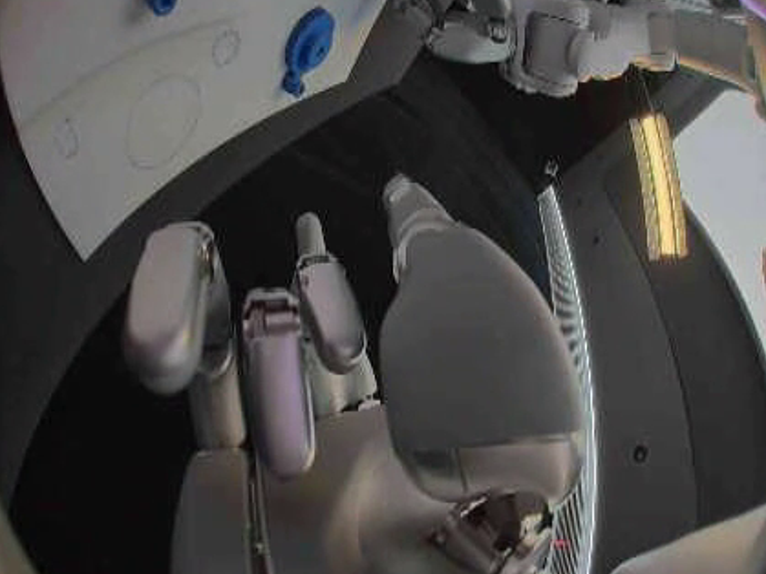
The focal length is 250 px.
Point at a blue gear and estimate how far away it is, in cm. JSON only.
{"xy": [309, 41], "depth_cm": 19.4}
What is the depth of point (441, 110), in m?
1.621
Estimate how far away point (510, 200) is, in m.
1.956
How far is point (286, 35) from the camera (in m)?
0.179
